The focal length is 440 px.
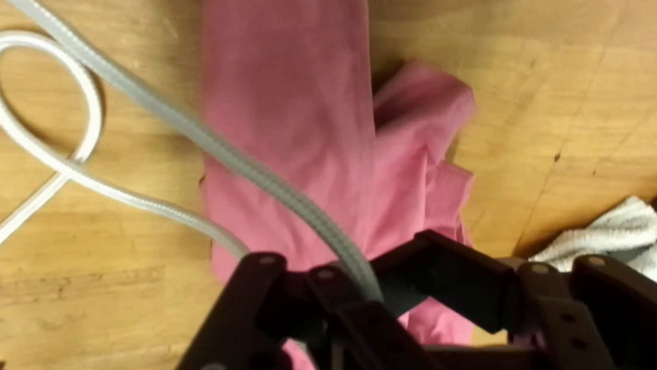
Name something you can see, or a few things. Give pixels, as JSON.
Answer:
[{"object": "thin white looped cord", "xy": [243, 163]}]

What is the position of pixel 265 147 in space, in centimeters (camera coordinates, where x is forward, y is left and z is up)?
(21.8, 3.1, 1.9)

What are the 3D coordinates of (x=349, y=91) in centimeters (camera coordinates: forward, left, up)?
(21.1, -1.0, 4.5)

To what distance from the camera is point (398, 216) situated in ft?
0.826

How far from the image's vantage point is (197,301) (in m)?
0.295

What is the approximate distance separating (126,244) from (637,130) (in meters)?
0.350

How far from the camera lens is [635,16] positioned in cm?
25.8

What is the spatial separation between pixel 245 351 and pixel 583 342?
0.069 m

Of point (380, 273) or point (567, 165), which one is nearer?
point (380, 273)

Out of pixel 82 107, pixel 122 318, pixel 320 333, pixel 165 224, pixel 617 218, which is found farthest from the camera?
pixel 617 218

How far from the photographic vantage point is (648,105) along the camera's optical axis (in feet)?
0.978

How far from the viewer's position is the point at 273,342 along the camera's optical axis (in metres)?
0.094

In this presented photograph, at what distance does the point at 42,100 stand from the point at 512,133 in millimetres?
264

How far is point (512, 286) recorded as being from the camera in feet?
0.385

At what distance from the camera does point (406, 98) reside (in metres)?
0.232

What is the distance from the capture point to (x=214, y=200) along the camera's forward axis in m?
0.242

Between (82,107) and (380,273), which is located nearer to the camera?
(380,273)
